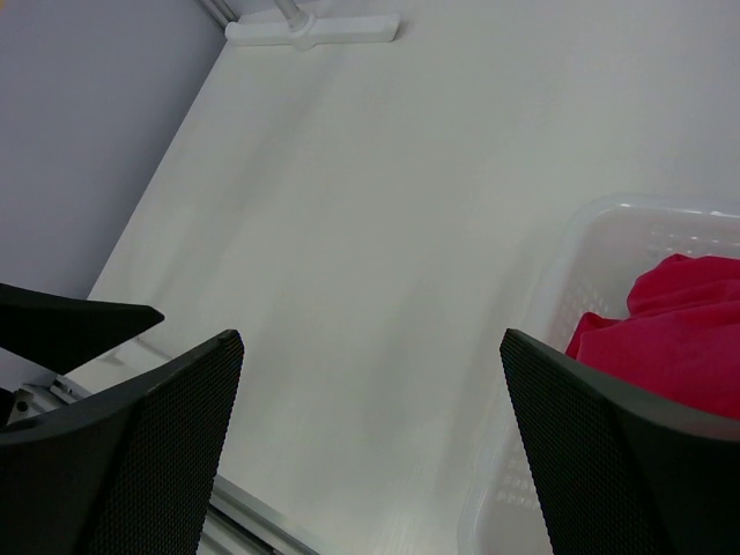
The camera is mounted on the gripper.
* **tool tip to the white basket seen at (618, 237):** 24 centimeters
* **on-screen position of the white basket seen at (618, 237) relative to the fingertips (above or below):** above
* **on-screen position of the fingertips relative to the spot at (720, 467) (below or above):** above
